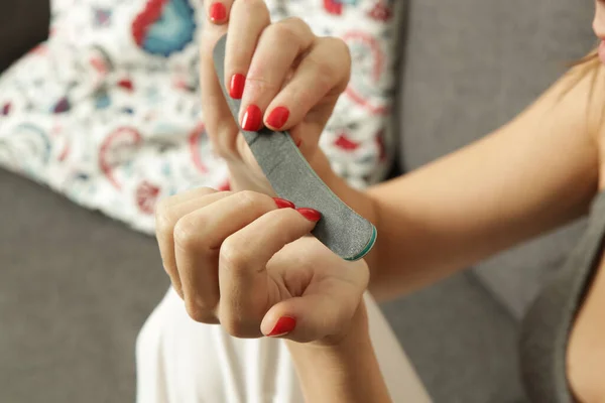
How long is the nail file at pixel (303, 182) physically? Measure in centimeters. 16.0 centimeters
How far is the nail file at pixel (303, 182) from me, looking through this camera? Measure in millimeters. 573 millimeters
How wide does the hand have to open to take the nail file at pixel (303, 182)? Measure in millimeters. 26 millimeters
